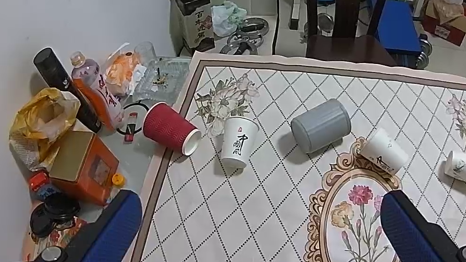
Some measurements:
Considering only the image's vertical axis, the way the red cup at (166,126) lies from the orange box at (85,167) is up.
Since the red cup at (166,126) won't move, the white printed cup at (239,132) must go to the left in the image to meet it.
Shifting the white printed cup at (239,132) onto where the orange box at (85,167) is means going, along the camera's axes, 30cm to the left, 6cm down and 9cm back.
